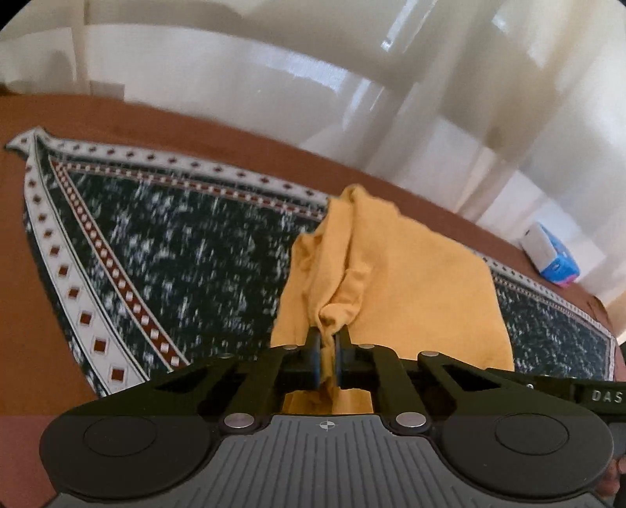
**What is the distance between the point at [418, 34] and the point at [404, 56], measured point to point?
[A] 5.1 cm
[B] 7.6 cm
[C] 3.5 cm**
[C]

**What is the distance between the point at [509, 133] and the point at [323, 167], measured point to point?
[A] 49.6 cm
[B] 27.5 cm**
[B]

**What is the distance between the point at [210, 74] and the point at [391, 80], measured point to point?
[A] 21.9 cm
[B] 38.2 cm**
[A]

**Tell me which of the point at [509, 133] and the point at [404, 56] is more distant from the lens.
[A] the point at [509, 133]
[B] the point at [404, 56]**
[A]

